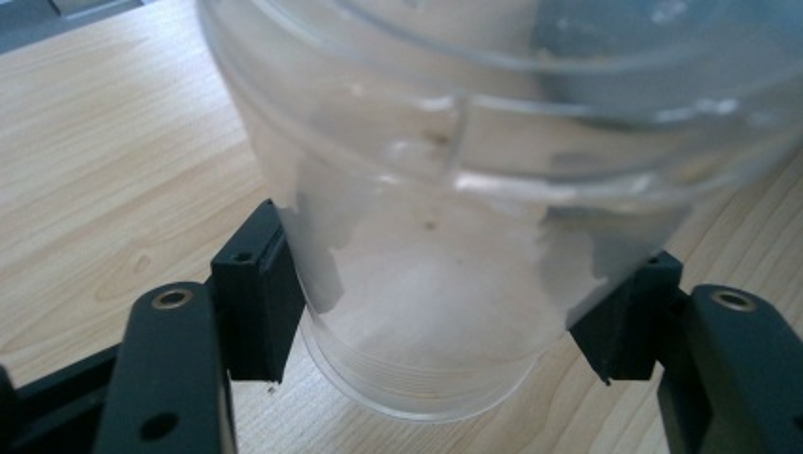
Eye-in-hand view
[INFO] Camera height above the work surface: 187 mm
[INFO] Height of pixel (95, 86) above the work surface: 0 mm
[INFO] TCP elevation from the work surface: 86 mm
